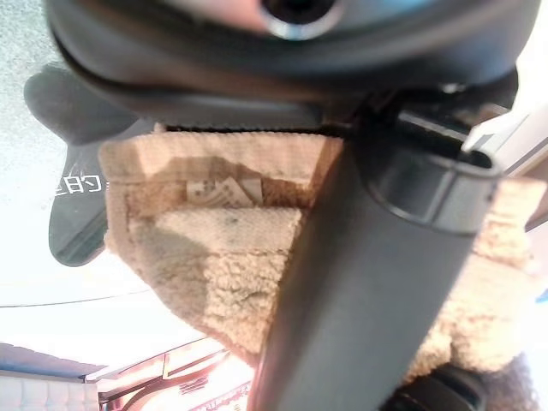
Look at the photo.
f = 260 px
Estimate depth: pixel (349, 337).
0.064 m
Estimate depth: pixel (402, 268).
0.057 m
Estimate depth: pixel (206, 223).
0.077 m
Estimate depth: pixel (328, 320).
0.064 m
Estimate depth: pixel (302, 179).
0.075 m
